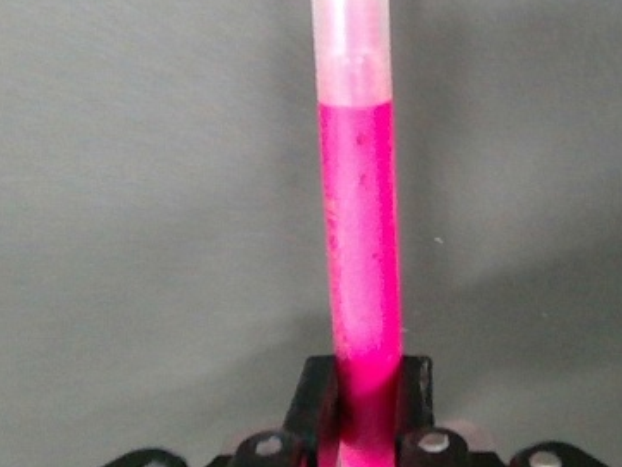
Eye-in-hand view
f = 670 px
Comparing the marker at (360,235) and the surface at (443,362), the more distant object is the surface at (443,362).
Along the camera's viewing axis, the surface at (68,26) is 6.7 inches out.
Looking through the camera, the surface at (528,416) is about 7.8 inches away.
From the lens, the surface at (85,42) is about 6.7 inches away.
The surface at (61,388) sits 8.2 inches from the camera.
